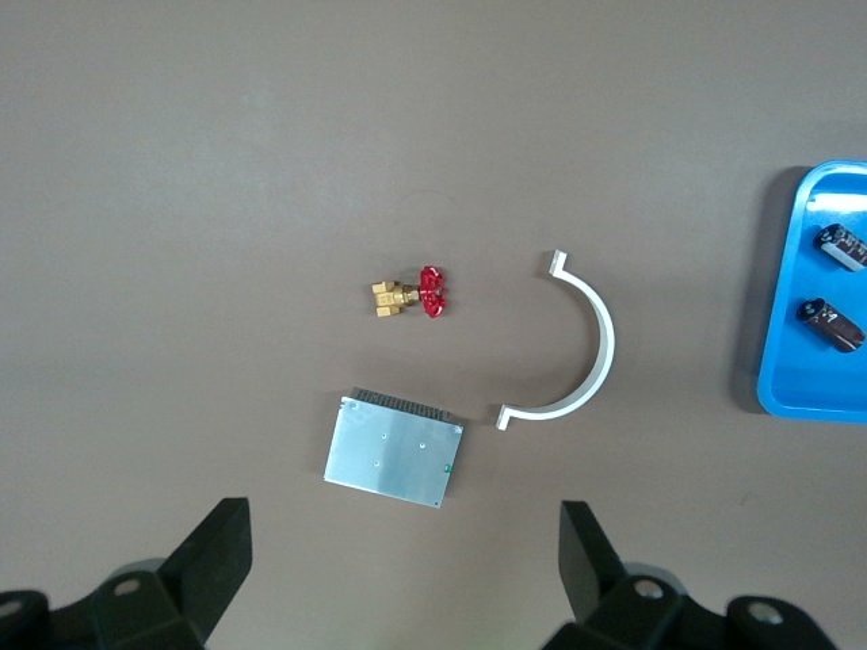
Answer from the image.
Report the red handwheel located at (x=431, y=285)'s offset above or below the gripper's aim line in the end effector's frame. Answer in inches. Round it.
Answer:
For the arm to point straight at the red handwheel located at (x=431, y=285), its up/down shift in the tool frame is 3 in up.
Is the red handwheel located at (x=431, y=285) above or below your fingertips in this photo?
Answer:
In the photo, the red handwheel located at (x=431, y=285) is above the fingertips.
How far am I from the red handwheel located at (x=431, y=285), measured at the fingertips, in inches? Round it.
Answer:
The gap from the gripper tips to the red handwheel located at (x=431, y=285) is around 14 in.
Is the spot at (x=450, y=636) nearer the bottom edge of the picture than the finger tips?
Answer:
Yes.
